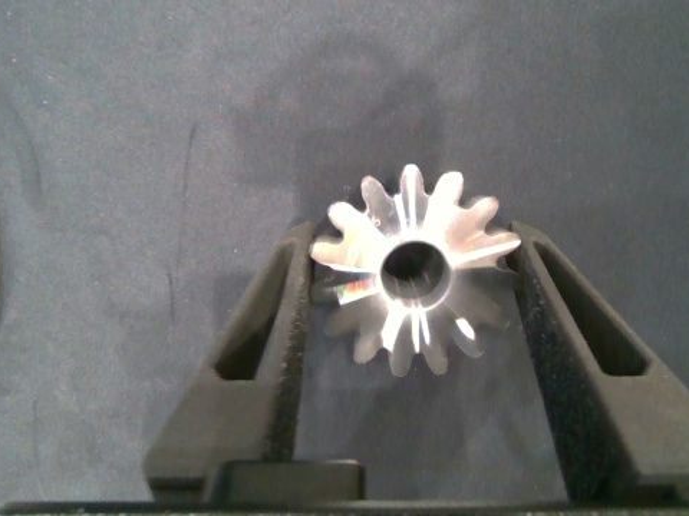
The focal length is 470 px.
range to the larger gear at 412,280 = 12cm
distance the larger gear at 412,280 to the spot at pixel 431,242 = 2cm
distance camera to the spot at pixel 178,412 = 7cm
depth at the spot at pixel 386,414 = 16cm
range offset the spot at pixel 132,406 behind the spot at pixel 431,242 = 6cm
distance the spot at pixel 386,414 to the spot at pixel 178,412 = 10cm
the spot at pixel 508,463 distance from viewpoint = 17cm
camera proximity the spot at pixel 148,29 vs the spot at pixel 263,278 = the spot at pixel 263,278
